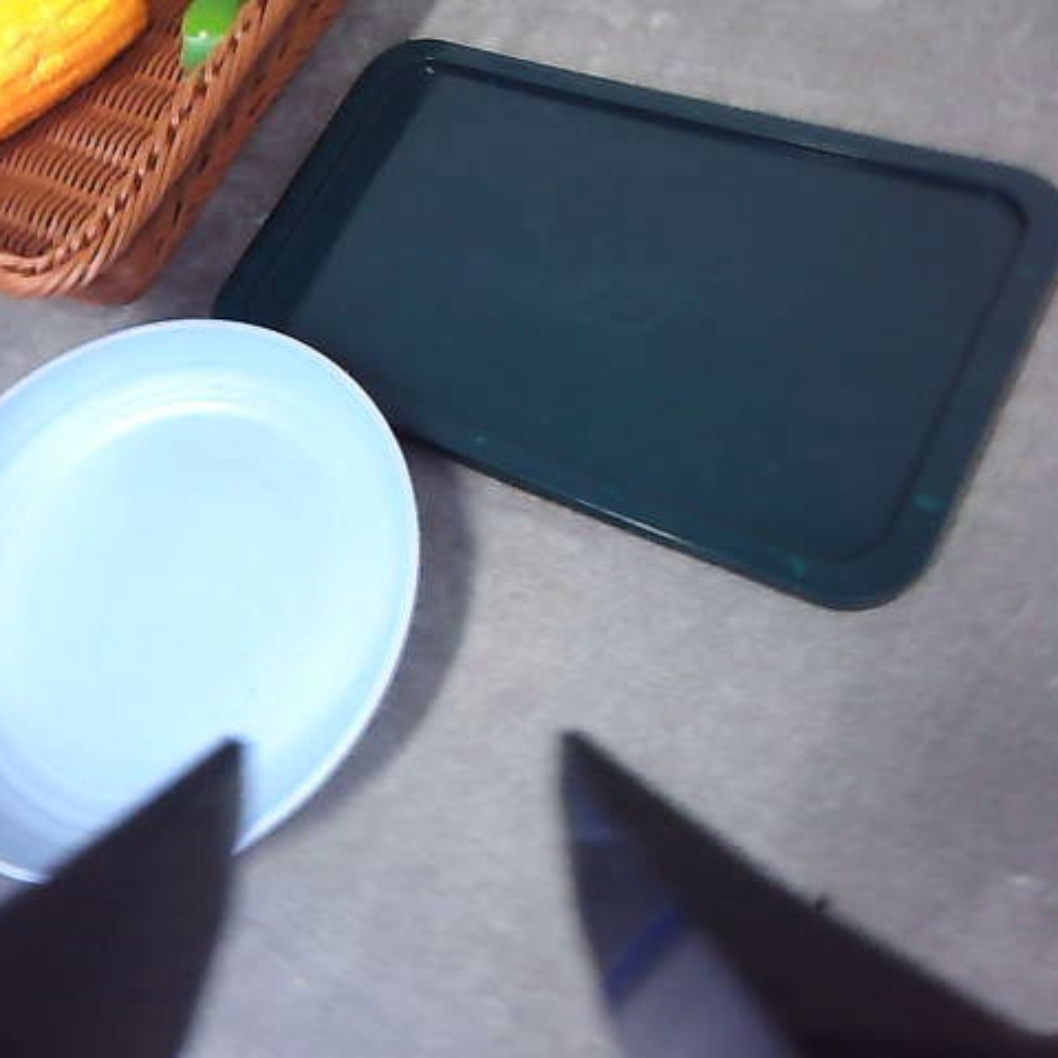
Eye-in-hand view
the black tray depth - 33.2 centimeters.
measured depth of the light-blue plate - 36.8 centimeters.
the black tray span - 27.0 centimeters.
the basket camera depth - 35.3 centimeters.
